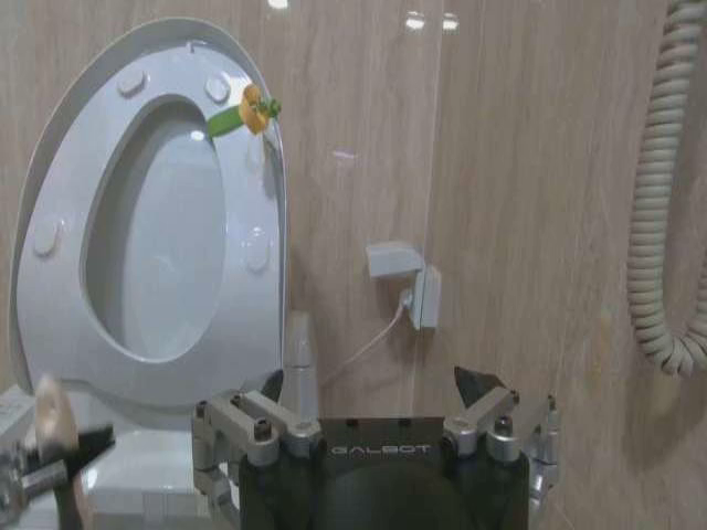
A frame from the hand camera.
**Question:** distance from camera to the point at x=442, y=59? Tell me briefly.
**Answer:** About 35.1 inches from the camera.

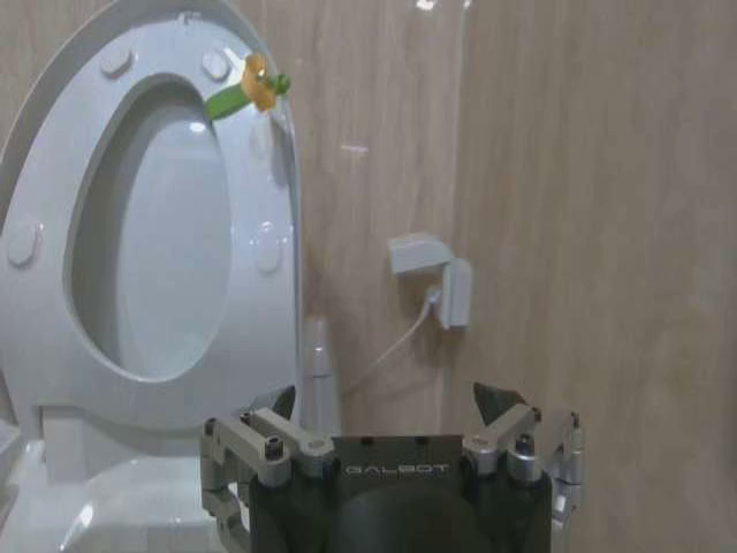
**Question:** distance from camera to the lid at x=151, y=243? Tell me briefly.
**Answer:** About 21.1 inches from the camera.

